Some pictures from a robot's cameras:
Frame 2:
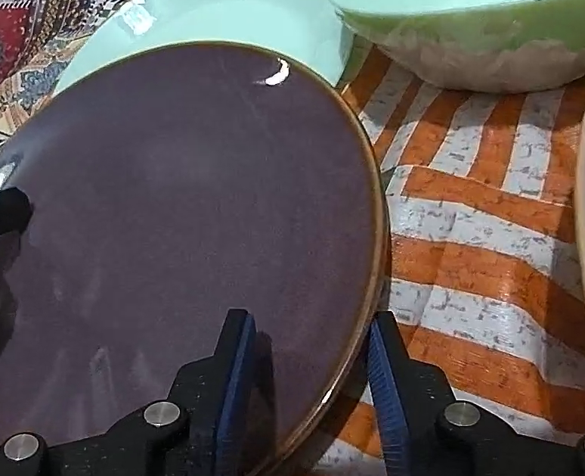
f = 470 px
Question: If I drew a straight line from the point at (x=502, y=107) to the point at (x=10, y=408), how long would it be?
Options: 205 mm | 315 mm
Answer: 205 mm

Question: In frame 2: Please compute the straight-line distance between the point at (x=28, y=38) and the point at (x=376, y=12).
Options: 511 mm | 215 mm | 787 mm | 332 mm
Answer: 787 mm

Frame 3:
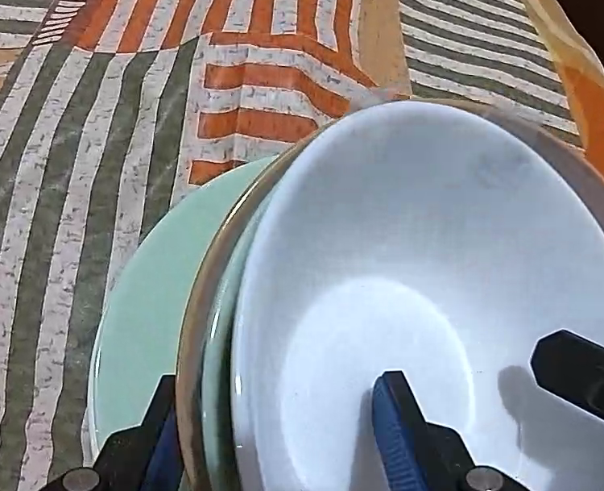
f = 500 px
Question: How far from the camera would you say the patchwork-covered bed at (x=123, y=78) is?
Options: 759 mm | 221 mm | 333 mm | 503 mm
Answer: 221 mm

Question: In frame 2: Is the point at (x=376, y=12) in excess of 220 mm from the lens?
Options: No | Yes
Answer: No

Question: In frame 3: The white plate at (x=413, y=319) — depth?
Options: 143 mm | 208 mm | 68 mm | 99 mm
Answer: 143 mm

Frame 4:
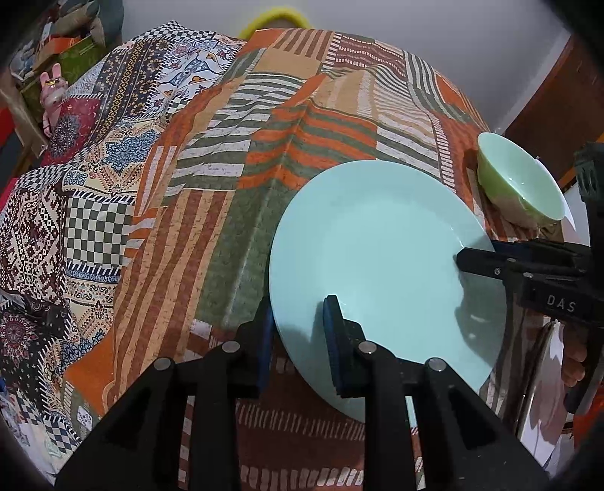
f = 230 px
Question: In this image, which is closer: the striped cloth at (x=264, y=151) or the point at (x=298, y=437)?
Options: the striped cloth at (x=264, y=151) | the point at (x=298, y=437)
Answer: the point at (x=298, y=437)

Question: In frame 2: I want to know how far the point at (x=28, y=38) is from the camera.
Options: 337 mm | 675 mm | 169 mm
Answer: 675 mm

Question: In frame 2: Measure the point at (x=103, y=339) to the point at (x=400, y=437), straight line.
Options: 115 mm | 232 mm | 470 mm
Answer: 115 mm

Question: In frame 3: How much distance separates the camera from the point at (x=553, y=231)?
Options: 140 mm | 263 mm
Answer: 140 mm

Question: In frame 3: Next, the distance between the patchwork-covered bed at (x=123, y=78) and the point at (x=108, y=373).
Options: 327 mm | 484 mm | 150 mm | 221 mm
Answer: 150 mm

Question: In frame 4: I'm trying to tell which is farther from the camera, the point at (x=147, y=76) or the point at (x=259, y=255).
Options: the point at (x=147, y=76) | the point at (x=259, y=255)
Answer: the point at (x=147, y=76)

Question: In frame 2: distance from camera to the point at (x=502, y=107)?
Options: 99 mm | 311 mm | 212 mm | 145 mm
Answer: 145 mm

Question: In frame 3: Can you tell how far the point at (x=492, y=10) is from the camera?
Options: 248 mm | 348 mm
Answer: 348 mm

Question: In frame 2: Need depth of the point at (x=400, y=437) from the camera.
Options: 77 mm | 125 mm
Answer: 77 mm

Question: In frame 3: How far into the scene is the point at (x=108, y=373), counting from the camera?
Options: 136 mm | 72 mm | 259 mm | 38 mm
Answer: 136 mm

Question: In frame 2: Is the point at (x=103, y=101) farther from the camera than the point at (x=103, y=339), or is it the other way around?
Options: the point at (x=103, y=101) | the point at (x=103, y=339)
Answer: the point at (x=103, y=101)

